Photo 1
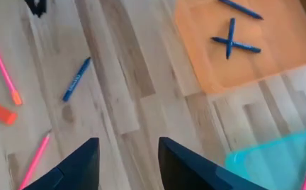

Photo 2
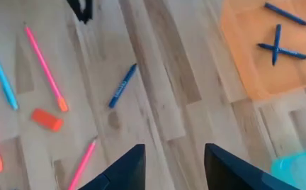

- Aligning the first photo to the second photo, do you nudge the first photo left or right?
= right
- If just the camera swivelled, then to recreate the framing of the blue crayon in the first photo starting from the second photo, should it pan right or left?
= right
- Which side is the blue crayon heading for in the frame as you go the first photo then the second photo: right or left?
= right
